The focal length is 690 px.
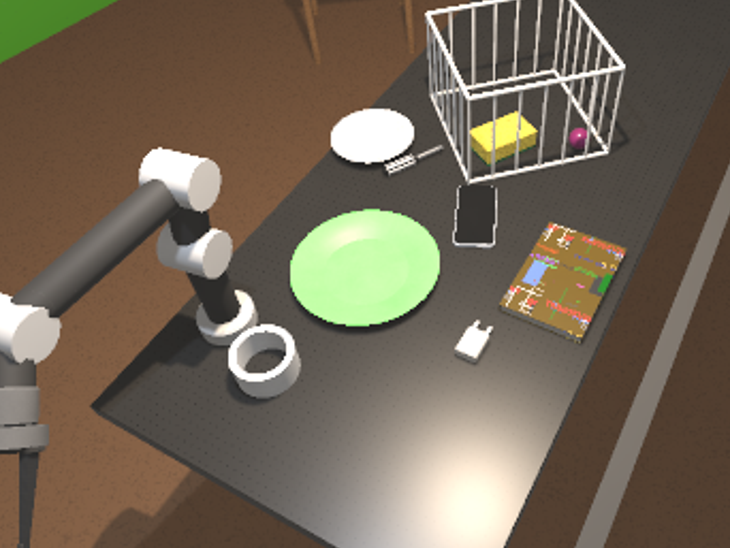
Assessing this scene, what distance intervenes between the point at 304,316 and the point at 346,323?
0.273ft

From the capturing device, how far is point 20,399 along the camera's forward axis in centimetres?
83.2

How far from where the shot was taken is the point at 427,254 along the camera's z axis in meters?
1.16

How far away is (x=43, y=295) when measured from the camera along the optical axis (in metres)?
0.85

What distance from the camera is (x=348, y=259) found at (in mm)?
1193

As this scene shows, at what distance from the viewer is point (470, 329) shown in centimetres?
105.2

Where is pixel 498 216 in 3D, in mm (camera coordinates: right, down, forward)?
(240, -104, 1220)

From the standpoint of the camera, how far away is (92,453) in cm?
180.9

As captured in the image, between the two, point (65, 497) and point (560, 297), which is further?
point (65, 497)

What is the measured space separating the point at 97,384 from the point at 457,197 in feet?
3.95

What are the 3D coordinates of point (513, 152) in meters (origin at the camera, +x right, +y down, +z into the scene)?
(0.286, -0.235, 1.306)

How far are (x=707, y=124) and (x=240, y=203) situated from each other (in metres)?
1.63

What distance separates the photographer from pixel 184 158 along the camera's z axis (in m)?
0.91

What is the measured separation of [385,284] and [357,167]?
30.4 centimetres

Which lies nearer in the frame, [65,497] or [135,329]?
[65,497]

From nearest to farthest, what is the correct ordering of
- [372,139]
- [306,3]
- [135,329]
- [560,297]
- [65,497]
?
[560,297], [372,139], [65,497], [135,329], [306,3]

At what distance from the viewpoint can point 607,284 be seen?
42.29 inches

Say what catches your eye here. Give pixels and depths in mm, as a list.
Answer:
- plate (372, 135): 1397 mm
- book (562, 282): 1088 mm
- phone (474, 216): 1215 mm
